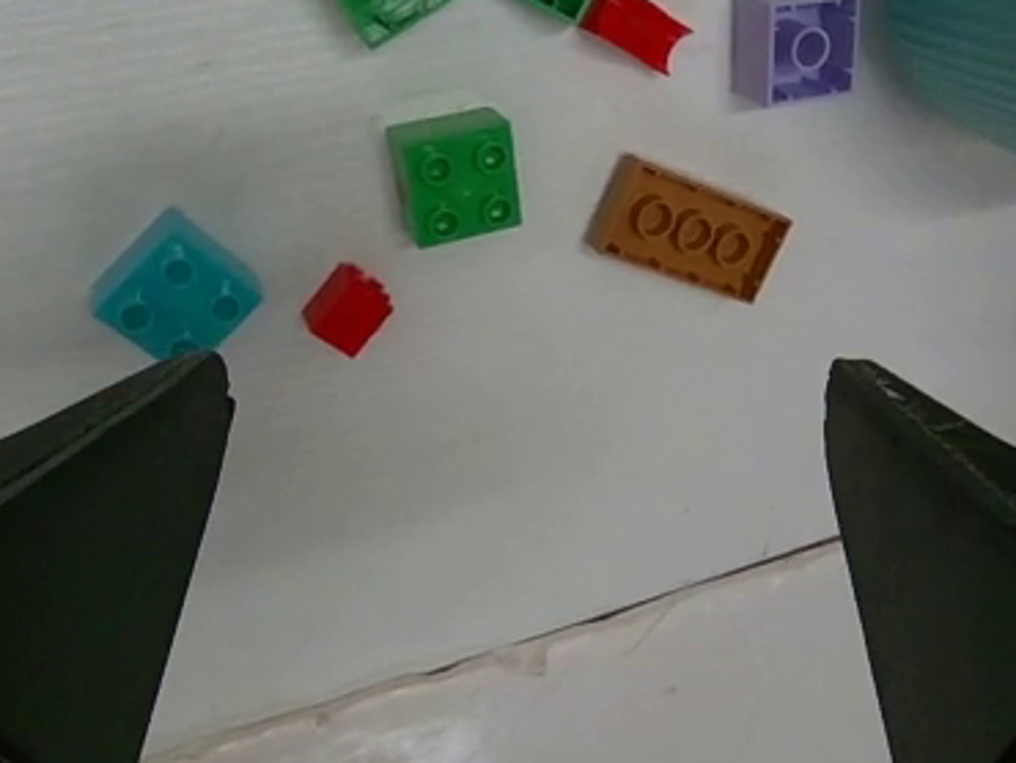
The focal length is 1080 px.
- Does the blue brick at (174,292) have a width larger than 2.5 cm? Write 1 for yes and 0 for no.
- 1
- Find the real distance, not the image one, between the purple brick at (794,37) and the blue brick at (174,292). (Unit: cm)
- 19.2 cm
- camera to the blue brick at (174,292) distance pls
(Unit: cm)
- 28.2 cm
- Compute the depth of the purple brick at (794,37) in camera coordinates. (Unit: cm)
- 32.4 cm
